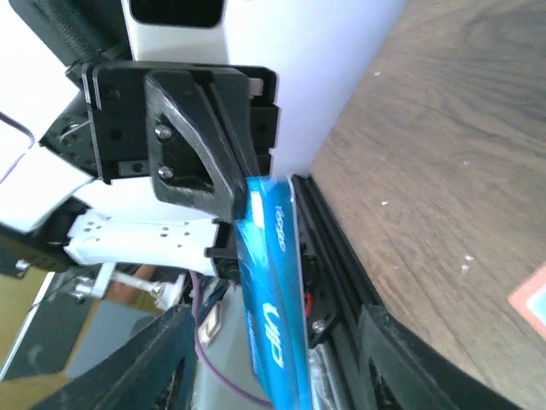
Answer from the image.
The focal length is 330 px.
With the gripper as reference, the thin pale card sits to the right.
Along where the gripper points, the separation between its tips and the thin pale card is 9.6 cm.
